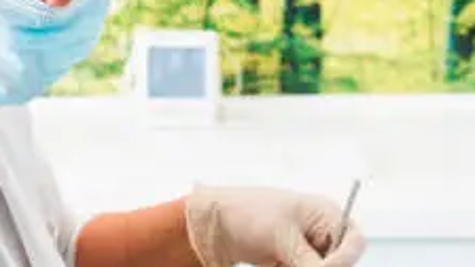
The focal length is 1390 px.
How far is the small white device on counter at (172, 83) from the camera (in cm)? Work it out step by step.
Edge pixels: (123, 77), (221, 77)
True size ~ 18.3 cm
Size in pixels = 221 - 123 = 98 px
Distance = focal length * true size / size in pixels = 1390 * 18.3 / 98 = 259.6 cm
